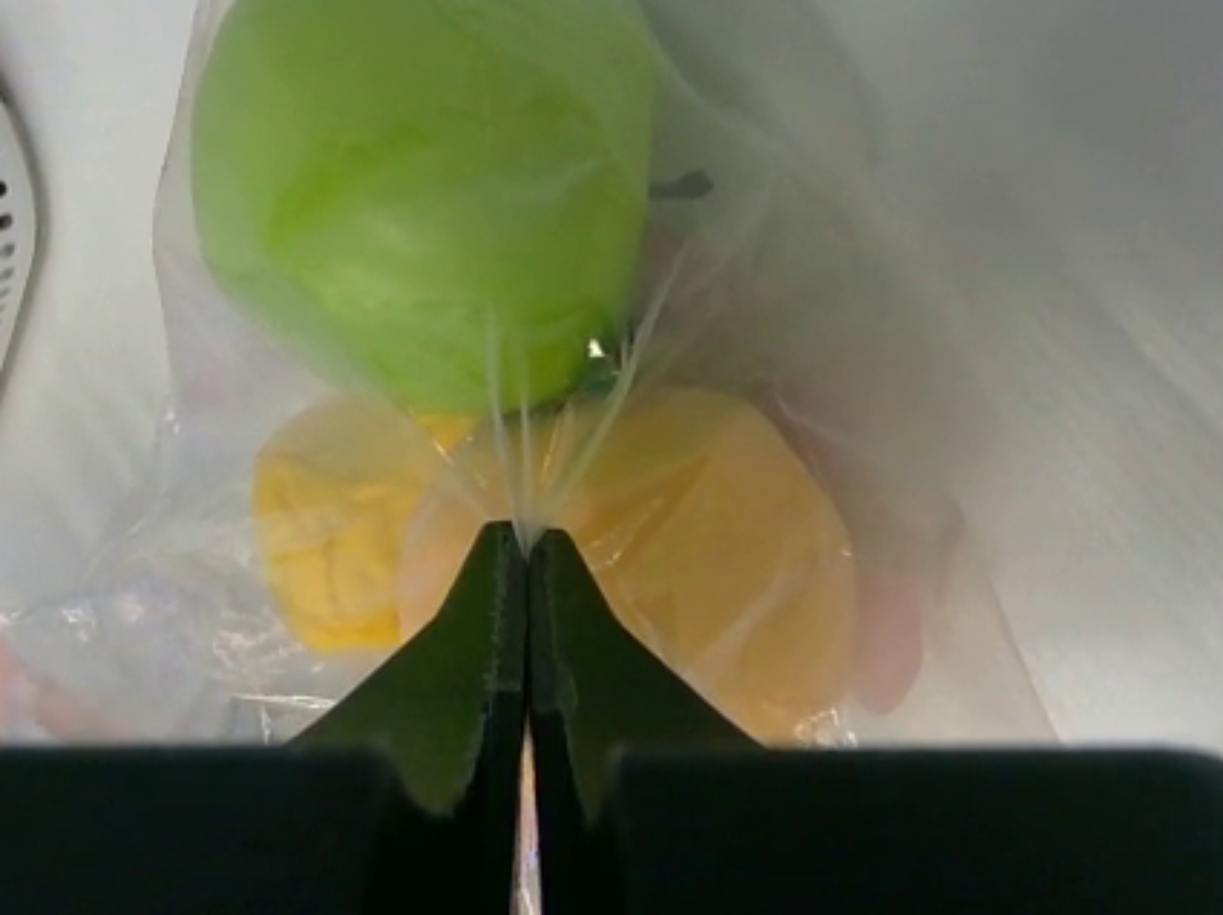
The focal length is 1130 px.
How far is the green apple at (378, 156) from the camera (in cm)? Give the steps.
Actual size ≈ 6.6 cm
Edge pixels: (194, 139), (647, 182)
Size in the image = √((647 − 194)² + (182 − 139)²) = 455 px
Depth = focal length × actual size / size in the image = 1130 × 6.6 / 455 = 16.4 cm
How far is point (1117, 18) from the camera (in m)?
0.15
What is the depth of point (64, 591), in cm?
51.6
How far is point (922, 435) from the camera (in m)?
0.19
